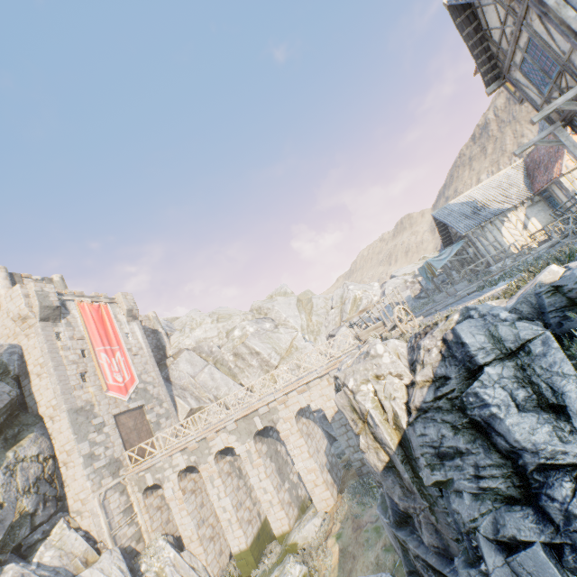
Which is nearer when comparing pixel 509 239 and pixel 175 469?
pixel 175 469

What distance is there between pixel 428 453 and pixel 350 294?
1297 inches

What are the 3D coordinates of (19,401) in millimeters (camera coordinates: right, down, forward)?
(-17884, 7519, 19172)

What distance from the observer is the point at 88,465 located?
18.0m

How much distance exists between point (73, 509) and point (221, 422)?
33.9 ft

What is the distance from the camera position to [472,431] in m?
5.33

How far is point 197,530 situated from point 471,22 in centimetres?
2908

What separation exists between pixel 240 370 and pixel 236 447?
17170 mm

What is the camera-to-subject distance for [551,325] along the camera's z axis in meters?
5.43

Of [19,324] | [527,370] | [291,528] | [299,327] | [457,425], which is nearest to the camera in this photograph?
[527,370]

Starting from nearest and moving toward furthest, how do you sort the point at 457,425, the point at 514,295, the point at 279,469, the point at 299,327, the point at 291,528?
the point at 457,425
the point at 514,295
the point at 291,528
the point at 279,469
the point at 299,327

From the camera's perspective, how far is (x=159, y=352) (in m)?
33.2

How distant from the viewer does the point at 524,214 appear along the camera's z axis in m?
20.6

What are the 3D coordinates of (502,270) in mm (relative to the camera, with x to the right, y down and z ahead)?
(12548, -1030, 16906)

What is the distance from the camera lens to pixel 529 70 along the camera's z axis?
10047 mm

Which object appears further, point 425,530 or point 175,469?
point 175,469

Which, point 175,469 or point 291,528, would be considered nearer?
point 291,528

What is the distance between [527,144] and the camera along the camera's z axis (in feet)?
35.0

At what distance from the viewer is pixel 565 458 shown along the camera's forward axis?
414 centimetres

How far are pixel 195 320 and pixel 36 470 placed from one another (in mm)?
23349

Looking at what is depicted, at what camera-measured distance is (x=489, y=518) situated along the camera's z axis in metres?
4.60

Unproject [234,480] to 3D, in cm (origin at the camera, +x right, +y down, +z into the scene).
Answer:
(-351, 1253, 1888)

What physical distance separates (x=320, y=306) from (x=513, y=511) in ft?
123
